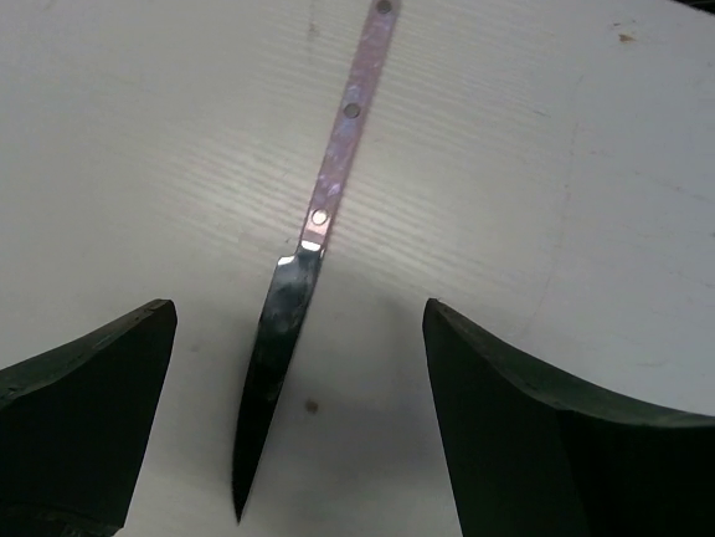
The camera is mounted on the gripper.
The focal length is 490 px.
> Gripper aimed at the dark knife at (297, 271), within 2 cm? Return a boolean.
false
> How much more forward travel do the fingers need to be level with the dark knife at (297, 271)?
4.5 cm
